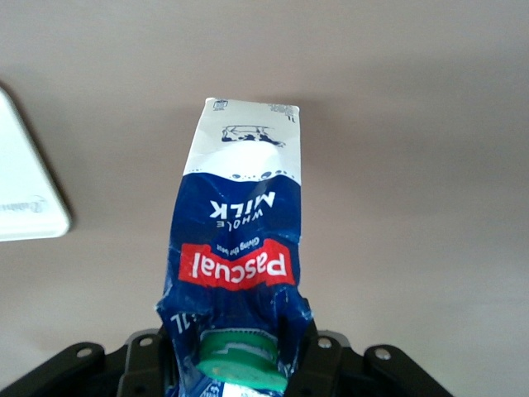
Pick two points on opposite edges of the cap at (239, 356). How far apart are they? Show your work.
Physical span ≈ 2.9 cm
Endpoints: (199, 350), (277, 362)
Span in pixels = √((277 - 199)² + (362 - 350)²) = 79 px
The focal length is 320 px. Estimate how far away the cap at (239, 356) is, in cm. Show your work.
Depth = focal length × physical span / span in pixels = 320 × 2.9 / 79 = 11.7 cm
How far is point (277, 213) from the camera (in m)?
0.150
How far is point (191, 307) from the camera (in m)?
0.121
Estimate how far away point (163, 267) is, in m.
0.483
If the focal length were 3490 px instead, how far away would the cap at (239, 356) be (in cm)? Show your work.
Depth = focal length × physical span / span in pixels = 3490 × 2.9 / 79 = 128.1 cm
